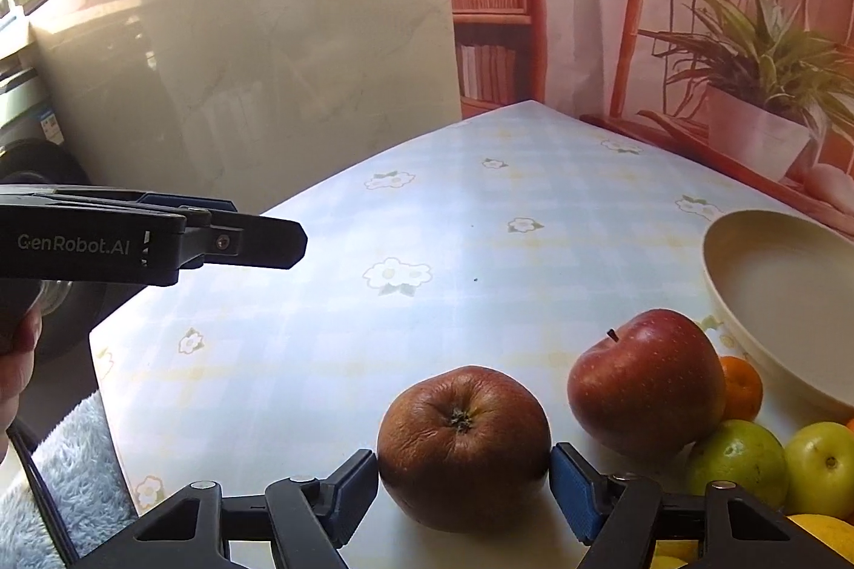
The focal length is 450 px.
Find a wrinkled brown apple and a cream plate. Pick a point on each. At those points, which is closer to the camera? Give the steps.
Wrinkled brown apple: at (464, 442), depth ≈ 12.4 cm
Cream plate: at (812, 315), depth ≈ 24.0 cm
Compare the depths: 12.4 < 24.0
Answer: wrinkled brown apple
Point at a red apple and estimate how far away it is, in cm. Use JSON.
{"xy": [648, 381], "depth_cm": 15.6}
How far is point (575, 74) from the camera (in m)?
0.551
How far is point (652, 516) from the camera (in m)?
0.077
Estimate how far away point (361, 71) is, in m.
0.826
